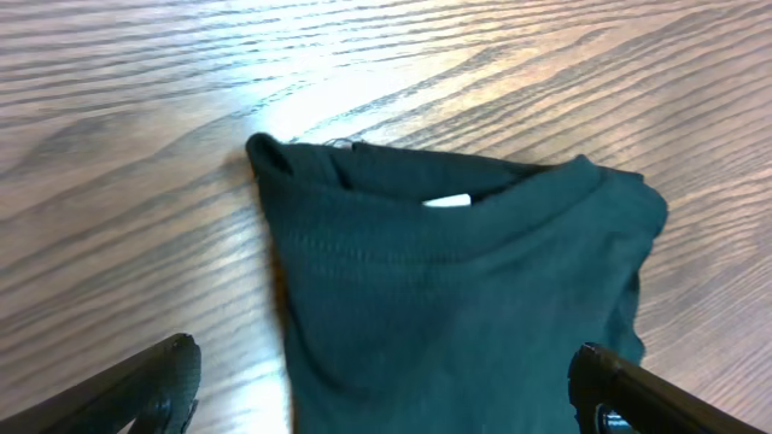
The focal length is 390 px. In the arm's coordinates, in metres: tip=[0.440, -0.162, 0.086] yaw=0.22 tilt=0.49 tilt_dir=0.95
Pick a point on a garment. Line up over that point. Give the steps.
Garment: pixel (451, 299)
Going straight down, the gripper lands at: (311, 266)
Offset right in the picture ≈ 0.073 m
Offset up in the picture ≈ -0.023 m
Picture right, in the arm's axes = (cos(yaw), sin(yaw)) = (cos(0.22), sin(0.22)) = (0.976, 0.218)
Picture up, in the arm's axes = (-sin(yaw), cos(yaw)) = (-0.218, 0.976)
Move = offset right * picture right + offset up * picture up = 0.073 * (0.976, 0.218) + (-0.023) * (-0.218, 0.976) = (0.076, -0.007) m
New position = tip + move = (0.440, -0.162) + (0.076, -0.007) = (0.516, -0.169) m
Distance to move = sqrt(0.076^2 + (-0.007)^2) = 0.076 m
Lined up already (within 0.02 m)? 0.076 >= 0.02, so no
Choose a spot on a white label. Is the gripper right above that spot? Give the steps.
White label: pixel (462, 199)
Going straight down, the gripper lands at: (311, 266)
Offset right in the picture ≈ 0.076 m
Offset up in the picture ≈ 0.029 m
Picture right, in the arm's axes = (cos(yaw), sin(yaw)) = (cos(0.22), sin(0.22)) = (0.976, 0.218)
Picture up, in the arm's axes = (-sin(yaw), cos(yaw)) = (-0.218, 0.976)
Move = offset right * picture right + offset up * picture up = 0.076 * (0.976, 0.218) + 0.029 * (-0.218, 0.976) = (0.068, 0.045) m
New position = tip + move = (0.440, -0.162) + (0.068, 0.045) = (0.508, -0.117) m
Distance to move = sqrt(0.068^2 + 0.045^2) = 0.082 m
Lined up (within 0.02 m)? 0.082 >= 0.02, so no
